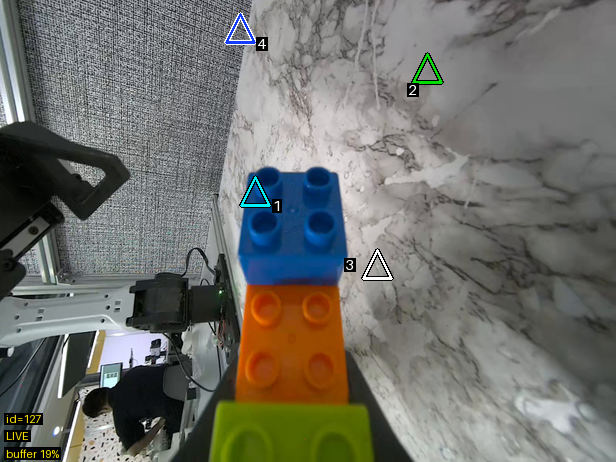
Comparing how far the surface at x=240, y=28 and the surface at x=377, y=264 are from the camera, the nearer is the surface at x=377, y=264.
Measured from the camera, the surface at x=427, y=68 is 14.3cm away.
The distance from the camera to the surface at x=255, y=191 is 8.4cm.
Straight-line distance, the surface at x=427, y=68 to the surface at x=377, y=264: 10.6cm.
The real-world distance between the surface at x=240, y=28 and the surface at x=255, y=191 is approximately 62.9cm.
